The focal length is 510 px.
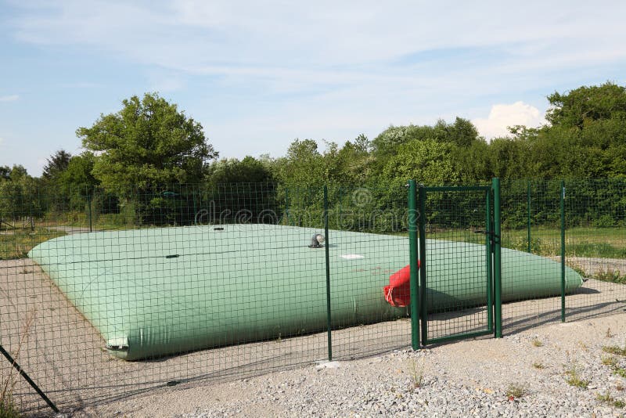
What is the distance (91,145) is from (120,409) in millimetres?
31672

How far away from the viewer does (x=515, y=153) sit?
79.7 ft

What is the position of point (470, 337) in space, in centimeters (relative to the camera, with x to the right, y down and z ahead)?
(209, 171, 677)

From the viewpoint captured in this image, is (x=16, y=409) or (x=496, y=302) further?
(x=496, y=302)

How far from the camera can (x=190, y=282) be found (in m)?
7.11

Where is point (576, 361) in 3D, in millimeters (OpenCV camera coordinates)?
(2995, 1731, 5809)

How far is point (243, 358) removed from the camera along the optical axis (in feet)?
20.4

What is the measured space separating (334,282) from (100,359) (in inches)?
131

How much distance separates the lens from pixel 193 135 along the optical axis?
33906mm

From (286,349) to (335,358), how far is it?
0.81 metres

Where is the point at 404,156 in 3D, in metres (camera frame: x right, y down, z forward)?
(4.73, -2.71, 26.25)

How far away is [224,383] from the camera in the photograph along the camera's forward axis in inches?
212

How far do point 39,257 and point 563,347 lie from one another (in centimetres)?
1110

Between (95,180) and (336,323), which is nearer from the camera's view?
(336,323)

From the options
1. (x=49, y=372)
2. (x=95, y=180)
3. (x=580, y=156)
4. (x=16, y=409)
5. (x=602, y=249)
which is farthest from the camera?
(x=95, y=180)

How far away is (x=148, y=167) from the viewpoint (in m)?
31.6

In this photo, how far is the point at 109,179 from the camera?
31281 mm

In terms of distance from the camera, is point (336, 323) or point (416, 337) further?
point (336, 323)

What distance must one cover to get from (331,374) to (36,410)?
114 inches

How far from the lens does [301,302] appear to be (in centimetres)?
719

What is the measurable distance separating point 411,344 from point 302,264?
7.45ft

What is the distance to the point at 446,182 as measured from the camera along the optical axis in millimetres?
23984

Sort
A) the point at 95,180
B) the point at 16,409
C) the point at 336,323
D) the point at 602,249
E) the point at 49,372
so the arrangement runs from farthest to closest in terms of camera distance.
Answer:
the point at 95,180, the point at 602,249, the point at 336,323, the point at 49,372, the point at 16,409
